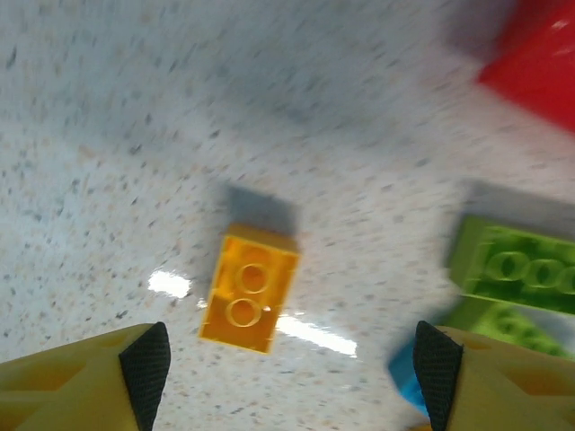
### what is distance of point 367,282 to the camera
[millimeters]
167 millimeters.

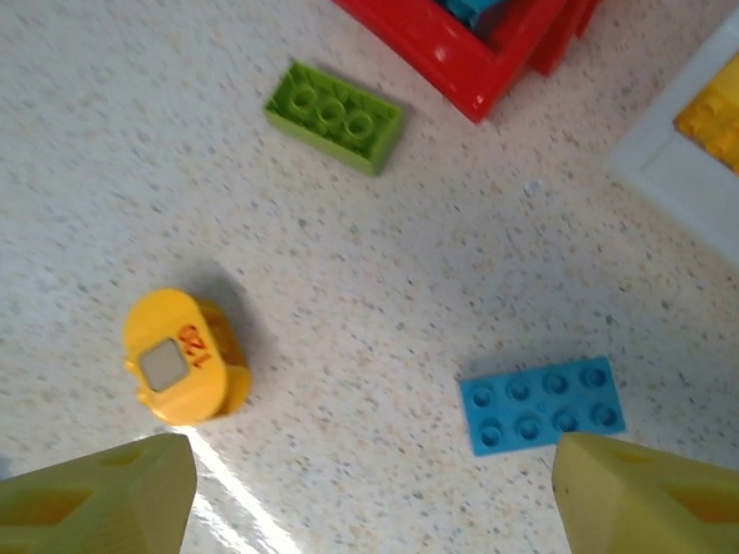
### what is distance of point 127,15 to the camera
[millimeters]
290 millimeters.

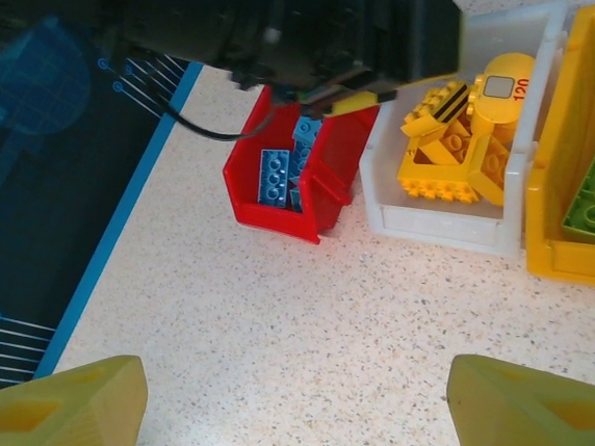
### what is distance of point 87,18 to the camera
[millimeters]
155 millimeters.

